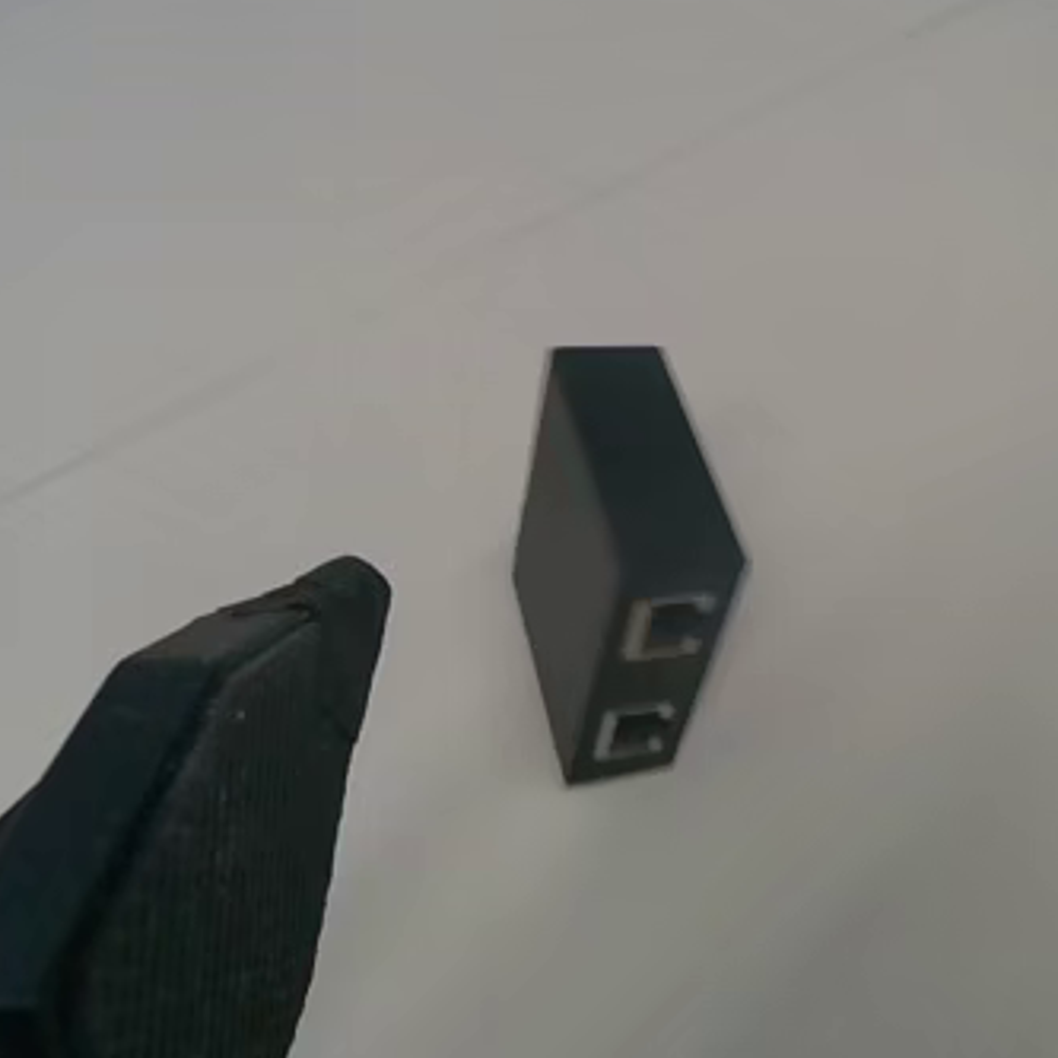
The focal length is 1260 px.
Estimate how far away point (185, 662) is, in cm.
7.5
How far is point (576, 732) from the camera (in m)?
0.180
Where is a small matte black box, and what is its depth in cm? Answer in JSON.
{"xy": [617, 570], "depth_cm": 15.9}
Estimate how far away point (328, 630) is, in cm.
9.0
